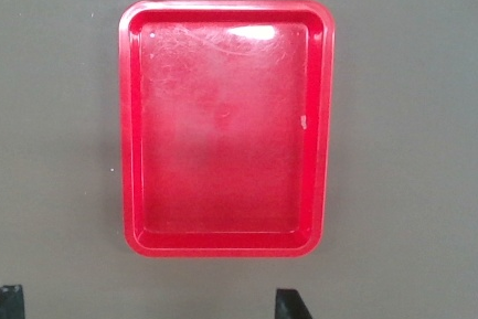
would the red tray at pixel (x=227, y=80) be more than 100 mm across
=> Yes.
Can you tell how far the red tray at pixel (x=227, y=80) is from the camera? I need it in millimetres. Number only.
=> 556
